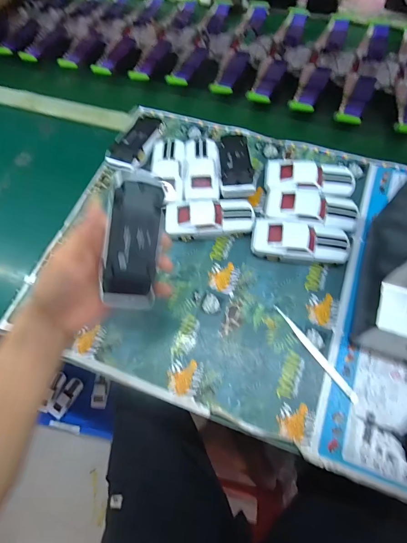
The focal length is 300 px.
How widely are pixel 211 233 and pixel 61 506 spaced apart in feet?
3.738

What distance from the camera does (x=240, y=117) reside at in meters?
0.614

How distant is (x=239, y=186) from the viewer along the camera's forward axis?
1.494 ft

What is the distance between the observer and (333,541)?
1.562 feet

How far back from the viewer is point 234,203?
0.456m

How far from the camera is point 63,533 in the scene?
39.18 inches

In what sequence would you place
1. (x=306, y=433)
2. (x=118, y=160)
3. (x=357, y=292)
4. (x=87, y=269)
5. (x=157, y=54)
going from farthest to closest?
(x=157, y=54), (x=118, y=160), (x=357, y=292), (x=306, y=433), (x=87, y=269)

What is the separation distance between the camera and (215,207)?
0.437m

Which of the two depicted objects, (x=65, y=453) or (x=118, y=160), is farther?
(x=65, y=453)

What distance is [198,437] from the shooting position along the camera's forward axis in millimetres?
614

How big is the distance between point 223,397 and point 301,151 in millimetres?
410

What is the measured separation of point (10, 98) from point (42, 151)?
17.3cm

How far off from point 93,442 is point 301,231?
1118 millimetres

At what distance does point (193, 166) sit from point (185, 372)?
1.022ft

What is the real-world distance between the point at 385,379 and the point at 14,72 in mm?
885

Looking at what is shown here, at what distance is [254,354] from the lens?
38.7 cm

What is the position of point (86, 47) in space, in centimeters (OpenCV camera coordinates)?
(-24.9, -47.7, 64.5)

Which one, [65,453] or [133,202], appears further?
[65,453]

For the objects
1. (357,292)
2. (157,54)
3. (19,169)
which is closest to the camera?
(357,292)

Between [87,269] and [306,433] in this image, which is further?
[306,433]

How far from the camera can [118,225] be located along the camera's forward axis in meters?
0.292

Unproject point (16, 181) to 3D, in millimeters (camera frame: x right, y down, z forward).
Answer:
(-340, -163, 551)

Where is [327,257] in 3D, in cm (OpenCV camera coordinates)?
(16.8, -2.0, 41.2)
